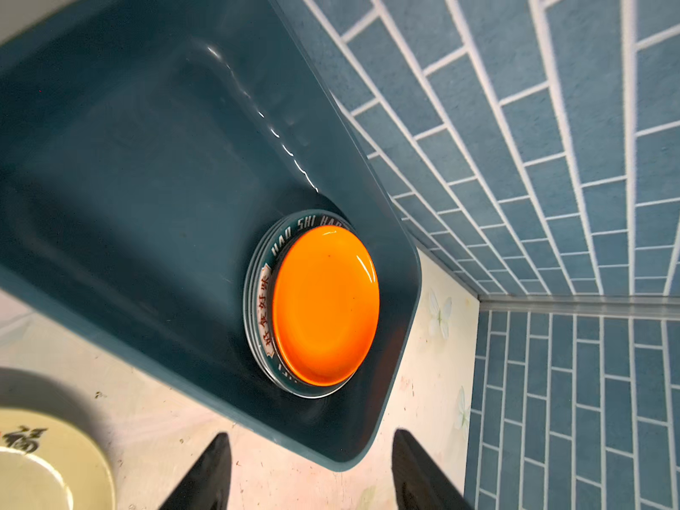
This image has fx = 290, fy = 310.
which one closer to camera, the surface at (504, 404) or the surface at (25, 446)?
the surface at (25, 446)
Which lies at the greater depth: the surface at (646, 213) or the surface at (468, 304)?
the surface at (468, 304)
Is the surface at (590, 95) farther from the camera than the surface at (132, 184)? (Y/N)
Y
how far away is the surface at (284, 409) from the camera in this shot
approximately 27.1 centimetres
